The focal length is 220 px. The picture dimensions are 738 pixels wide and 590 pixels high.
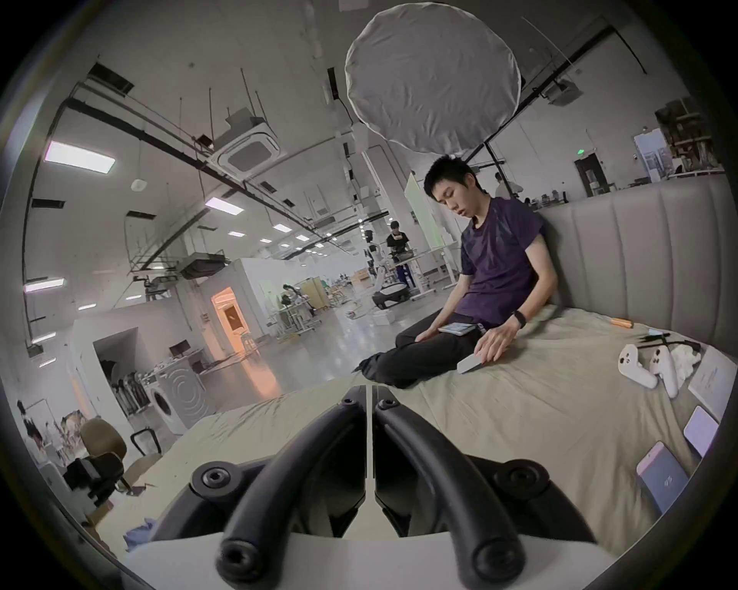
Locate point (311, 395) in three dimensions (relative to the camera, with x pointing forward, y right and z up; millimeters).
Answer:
(879, -253, -440)

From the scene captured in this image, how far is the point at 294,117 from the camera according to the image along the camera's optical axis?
3.784 m

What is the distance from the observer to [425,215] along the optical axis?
393.6 cm

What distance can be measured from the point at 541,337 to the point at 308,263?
752.7cm

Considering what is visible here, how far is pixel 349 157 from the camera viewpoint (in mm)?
6087

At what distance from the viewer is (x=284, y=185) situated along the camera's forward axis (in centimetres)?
648.3

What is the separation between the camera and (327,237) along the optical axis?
725.8 cm

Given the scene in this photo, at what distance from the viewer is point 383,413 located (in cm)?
8.1

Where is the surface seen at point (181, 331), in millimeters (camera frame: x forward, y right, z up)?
(5392, -6190, -1184)

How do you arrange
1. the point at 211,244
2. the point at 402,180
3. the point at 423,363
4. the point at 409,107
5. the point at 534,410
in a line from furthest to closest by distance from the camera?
the point at 211,244
the point at 402,180
the point at 409,107
the point at 423,363
the point at 534,410

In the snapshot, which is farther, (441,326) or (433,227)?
(433,227)

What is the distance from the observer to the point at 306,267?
7.472 metres

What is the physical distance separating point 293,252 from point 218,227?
9.582ft

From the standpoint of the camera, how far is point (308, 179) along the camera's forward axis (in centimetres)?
665.6

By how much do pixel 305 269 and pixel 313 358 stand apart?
492.3 cm

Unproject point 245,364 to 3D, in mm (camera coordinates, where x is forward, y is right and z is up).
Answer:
(4516, -2960, -1657)

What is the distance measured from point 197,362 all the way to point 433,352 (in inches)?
302.32

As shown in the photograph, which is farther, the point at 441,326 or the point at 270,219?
the point at 270,219

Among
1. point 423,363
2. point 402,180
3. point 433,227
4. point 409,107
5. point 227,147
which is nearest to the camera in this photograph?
point 423,363

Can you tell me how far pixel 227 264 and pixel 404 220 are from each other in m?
6.096

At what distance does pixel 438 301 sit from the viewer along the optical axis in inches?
127.32

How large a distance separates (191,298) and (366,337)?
22.346ft
